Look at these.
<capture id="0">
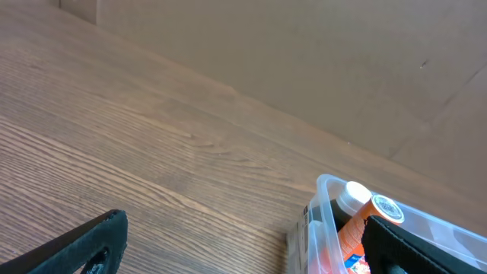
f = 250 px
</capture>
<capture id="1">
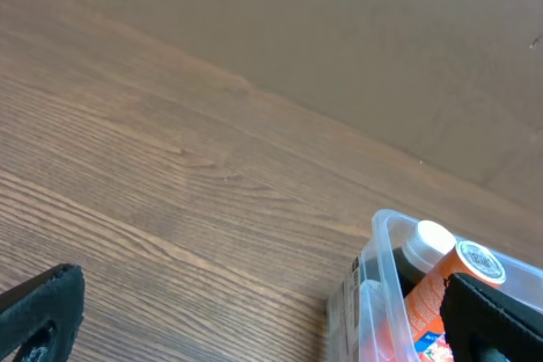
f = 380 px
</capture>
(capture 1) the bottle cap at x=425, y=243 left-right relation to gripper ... right
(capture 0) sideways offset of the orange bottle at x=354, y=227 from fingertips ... right by 9.5 cm
